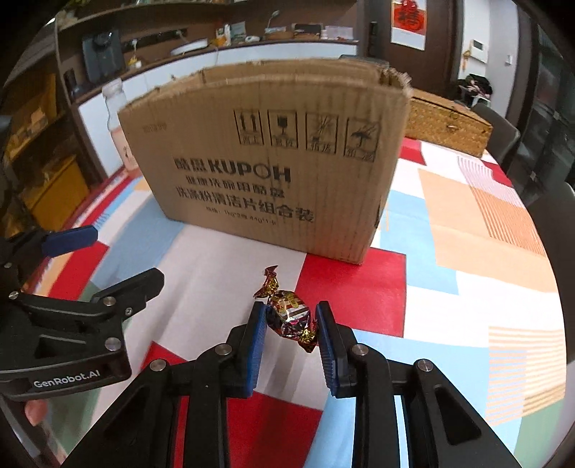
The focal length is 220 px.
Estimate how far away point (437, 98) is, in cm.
35.6
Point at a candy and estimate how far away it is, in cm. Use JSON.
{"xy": [288, 315], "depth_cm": 11.0}
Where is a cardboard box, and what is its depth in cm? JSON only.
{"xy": [284, 153], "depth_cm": 12.6}
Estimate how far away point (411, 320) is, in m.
0.163
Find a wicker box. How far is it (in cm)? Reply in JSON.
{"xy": [438, 121], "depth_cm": 32.7}
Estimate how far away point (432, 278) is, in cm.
18.6
